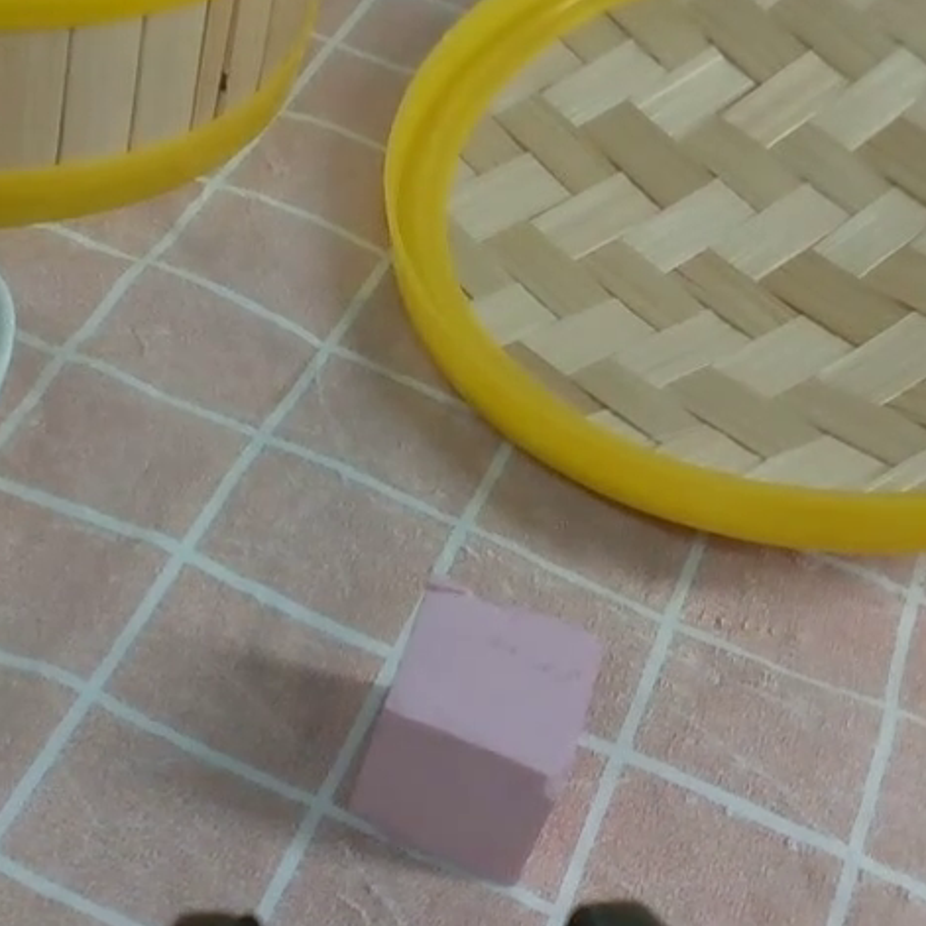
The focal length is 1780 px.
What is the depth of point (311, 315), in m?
0.42
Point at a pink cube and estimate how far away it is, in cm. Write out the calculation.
Position in the image: (480, 722)
Endpoints: (430, 855), (523, 613)
Apparent size = √((523 - 430)² + (855 - 613)²) = 259 px
Physical size ≈ 4.7 cm
Depth = focal length × physical size / apparent size = 1780 × 4.7 / 259 = 32.3 cm
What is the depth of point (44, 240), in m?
0.42
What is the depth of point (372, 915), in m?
0.32
